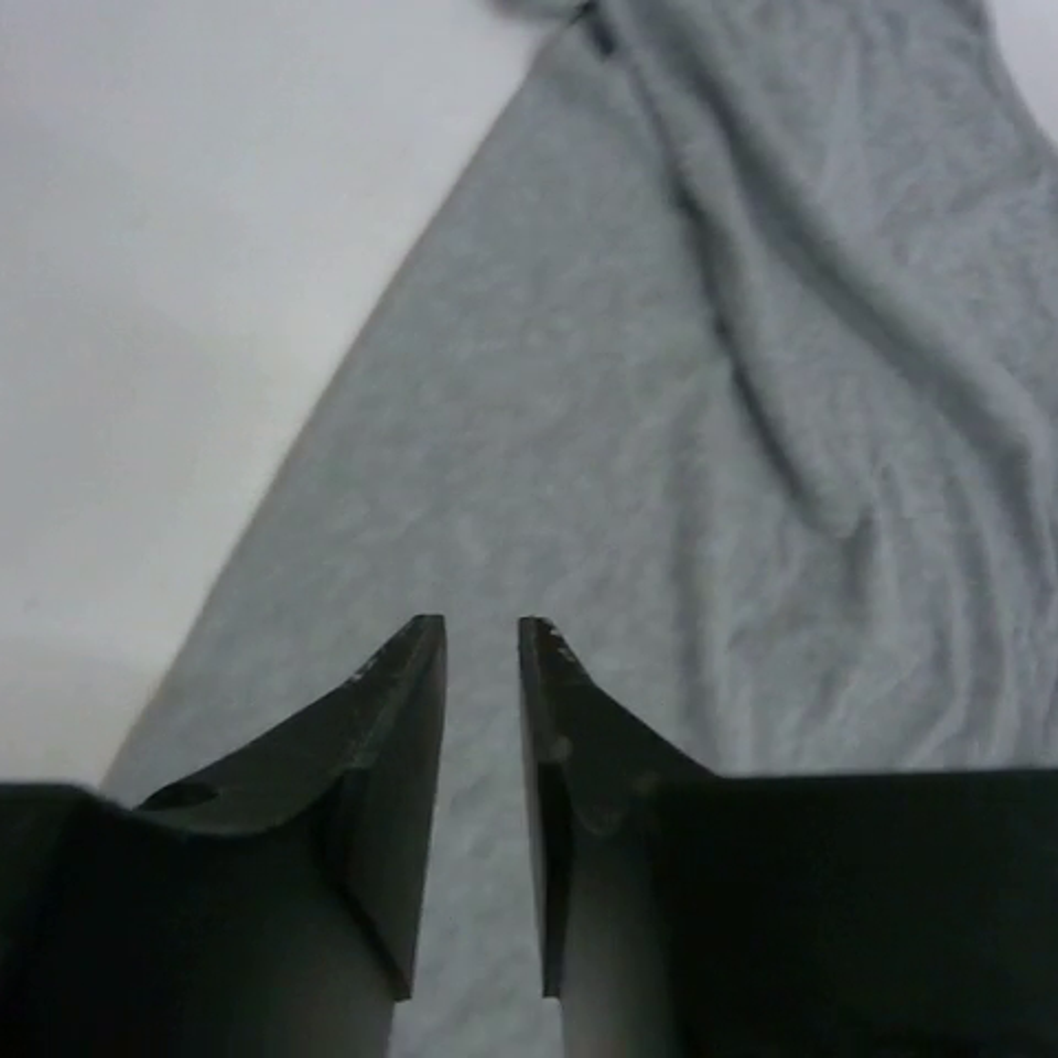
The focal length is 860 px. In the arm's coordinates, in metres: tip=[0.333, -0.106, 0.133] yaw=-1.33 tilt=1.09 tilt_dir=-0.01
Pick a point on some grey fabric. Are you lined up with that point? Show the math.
Grey fabric: pixel (743, 380)
Spot straight below the gripper: (322, 652)
Error right in the picture: about 0.157 m
Error up in the picture: about 0.103 m
Picture right, in the arm's axes = (cos(yaw), sin(yaw)) = (cos(-1.33), sin(-1.33)) = (0.238, -0.971)
Picture up, in the arm's axes = (-sin(yaw), cos(yaw)) = (0.971, 0.238)
Move = error right * picture right + error up * picture up = 0.157 * (0.238, -0.971) + 0.103 * (0.971, 0.238) = (0.137, -0.128) m
Target = tip + move = (0.333, -0.106) + (0.137, -0.128) = (0.470, -0.234) m
Length of the move = sqrt(0.137^2 + (-0.128)^2) = 0.187 m
Lined up (within 0.02 m)? 0.187 >= 0.02, so no
